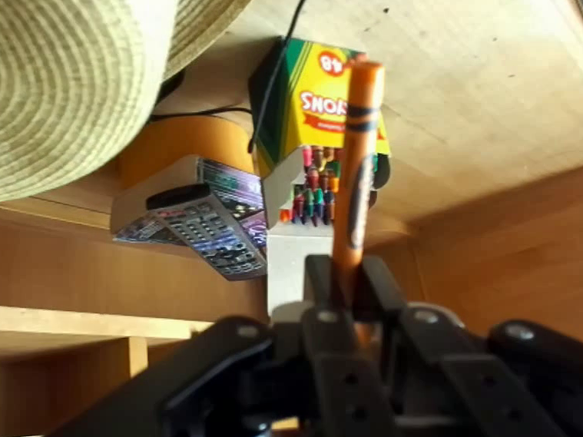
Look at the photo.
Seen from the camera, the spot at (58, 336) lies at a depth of 42.6 centimeters.
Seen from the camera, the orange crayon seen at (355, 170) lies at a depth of 14.4 centimeters.
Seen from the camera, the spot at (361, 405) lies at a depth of 9.2 centimeters.
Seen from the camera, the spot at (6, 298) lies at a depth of 53.6 centimeters.
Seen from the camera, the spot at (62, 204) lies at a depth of 55.8 centimeters.
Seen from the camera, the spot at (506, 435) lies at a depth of 8.7 centimeters.
